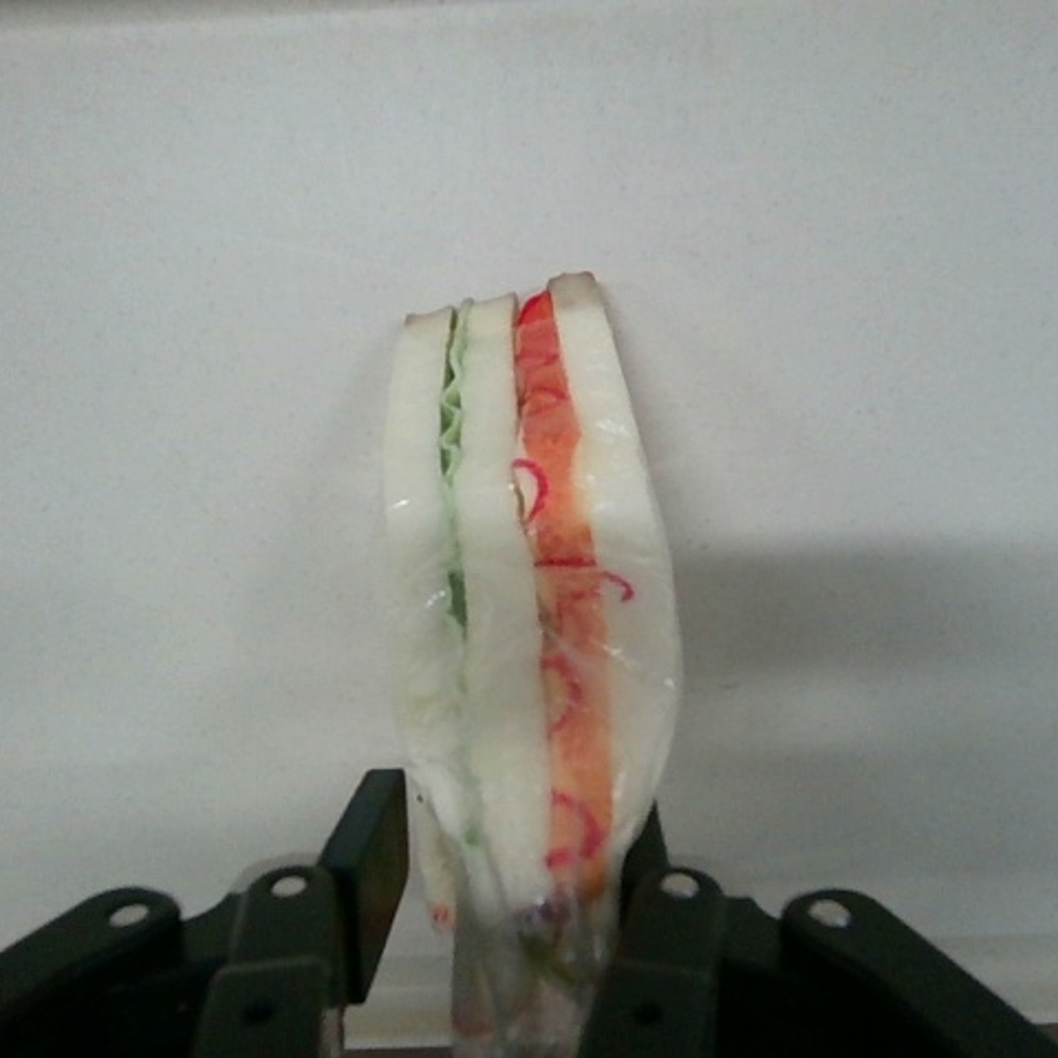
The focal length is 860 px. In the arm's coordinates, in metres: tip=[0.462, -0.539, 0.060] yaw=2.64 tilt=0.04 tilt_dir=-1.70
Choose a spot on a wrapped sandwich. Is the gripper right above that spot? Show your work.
Wrapped sandwich: pixel (525, 574)
Spot straight below the gripper: (511, 814)
Gap right in the image ≈ 0.005 m
Gap up in the image ≈ 0.049 m
Image right, in the arm's axes = (cos(yaw), sin(yaw)) = (cos(2.64), sin(2.64)) = (-0.877, 0.481)
Image up, in the arm's axes = (-sin(yaw), cos(yaw)) = (-0.481, -0.877)
Move = gap right × image right + gap up × image up = 0.005 × (-0.877, 0.481) + 0.049 × (-0.481, -0.877) = (-0.028, -0.041) m
New position = tip + move = (0.462, -0.539) + (-0.028, -0.041) = (0.434, -0.580) m
Length of the move = √((-0.028)² + (-0.041)²) = 0.050 m
Lined up (within 0.02 m)? 0.050 ≥ 0.02, so no
